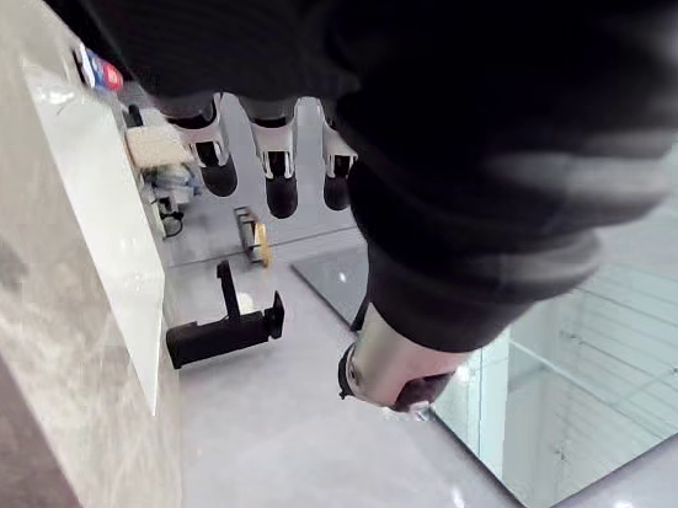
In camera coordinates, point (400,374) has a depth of eleven centimetres.
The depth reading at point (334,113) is seven centimetres.
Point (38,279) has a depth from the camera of twenty-two centimetres.
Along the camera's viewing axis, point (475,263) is seven centimetres out.
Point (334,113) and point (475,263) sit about four centimetres from each other.
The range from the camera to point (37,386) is eighteen centimetres.
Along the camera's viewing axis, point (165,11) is seven centimetres out.
